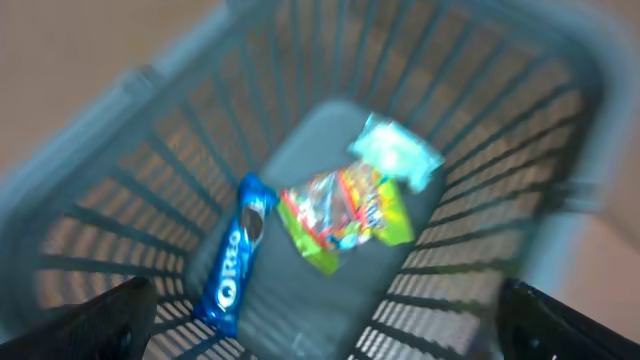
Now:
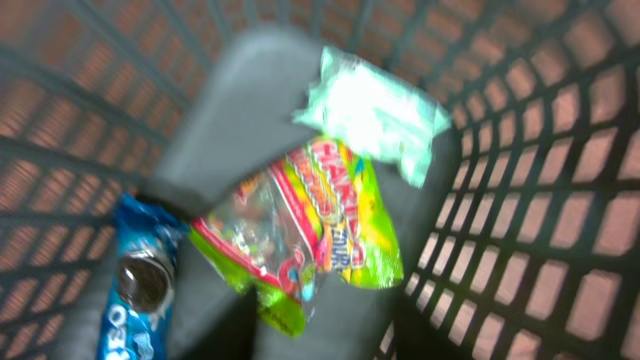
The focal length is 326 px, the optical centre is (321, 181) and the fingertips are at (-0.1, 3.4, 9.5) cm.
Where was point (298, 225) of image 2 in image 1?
[345, 200]
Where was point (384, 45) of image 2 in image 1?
[406, 113]
